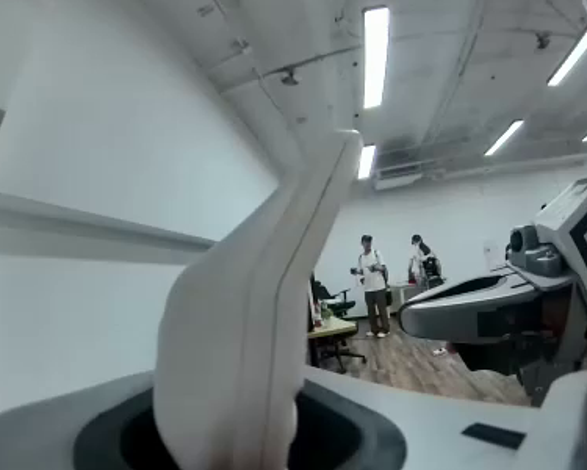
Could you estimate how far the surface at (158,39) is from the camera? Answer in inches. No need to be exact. 47 inches
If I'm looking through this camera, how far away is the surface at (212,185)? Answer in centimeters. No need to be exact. 161 centimeters
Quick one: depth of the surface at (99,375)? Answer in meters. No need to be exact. 0.64 meters
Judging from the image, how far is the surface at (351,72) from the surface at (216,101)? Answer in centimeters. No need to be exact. 164 centimeters
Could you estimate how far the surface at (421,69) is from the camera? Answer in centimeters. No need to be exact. 260 centimeters
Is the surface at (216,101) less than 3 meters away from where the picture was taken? yes
